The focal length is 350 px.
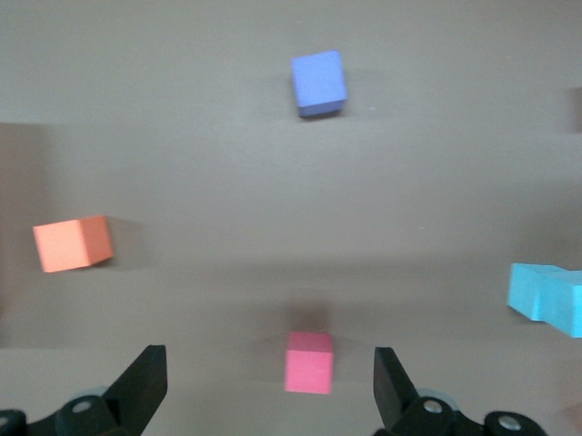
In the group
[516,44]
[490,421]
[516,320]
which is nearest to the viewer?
[490,421]

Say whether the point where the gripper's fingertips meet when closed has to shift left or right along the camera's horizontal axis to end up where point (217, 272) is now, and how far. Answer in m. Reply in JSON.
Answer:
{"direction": "left", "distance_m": 0.100}

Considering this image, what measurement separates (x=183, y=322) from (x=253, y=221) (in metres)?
0.187

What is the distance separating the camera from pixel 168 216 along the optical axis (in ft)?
1.657

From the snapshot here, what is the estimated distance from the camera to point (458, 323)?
1.675ft

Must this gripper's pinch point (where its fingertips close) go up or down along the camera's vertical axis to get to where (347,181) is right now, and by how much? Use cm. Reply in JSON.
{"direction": "up", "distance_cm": 11.9}

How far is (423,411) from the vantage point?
101 millimetres

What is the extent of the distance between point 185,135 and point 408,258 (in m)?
0.360

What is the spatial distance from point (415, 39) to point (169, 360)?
0.576 meters

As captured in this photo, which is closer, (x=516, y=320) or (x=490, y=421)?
(x=490, y=421)

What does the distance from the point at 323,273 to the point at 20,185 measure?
457 mm

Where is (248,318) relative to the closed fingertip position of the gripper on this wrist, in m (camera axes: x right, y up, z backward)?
(-0.056, -0.080, -0.355)

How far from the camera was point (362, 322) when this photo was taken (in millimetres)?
515

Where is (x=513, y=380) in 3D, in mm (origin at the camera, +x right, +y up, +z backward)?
(326, -235, -518)

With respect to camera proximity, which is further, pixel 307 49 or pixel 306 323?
pixel 306 323

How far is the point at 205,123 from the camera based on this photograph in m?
0.488

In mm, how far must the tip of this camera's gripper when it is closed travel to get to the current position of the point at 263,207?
346

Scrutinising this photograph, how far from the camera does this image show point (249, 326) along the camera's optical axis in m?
0.521

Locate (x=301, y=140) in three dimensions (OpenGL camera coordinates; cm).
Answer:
(1.1, 11.3, -48.6)

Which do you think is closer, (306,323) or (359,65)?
(359,65)

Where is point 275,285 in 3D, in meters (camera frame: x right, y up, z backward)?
(-0.027, -0.092, -0.512)

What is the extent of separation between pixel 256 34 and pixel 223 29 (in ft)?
0.152

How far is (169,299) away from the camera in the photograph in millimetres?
519

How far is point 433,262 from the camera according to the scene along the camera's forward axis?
1.644 feet

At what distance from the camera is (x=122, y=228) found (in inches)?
20.06

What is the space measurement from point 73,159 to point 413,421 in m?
0.552

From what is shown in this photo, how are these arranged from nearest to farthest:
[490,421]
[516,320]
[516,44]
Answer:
[490,421] → [516,44] → [516,320]
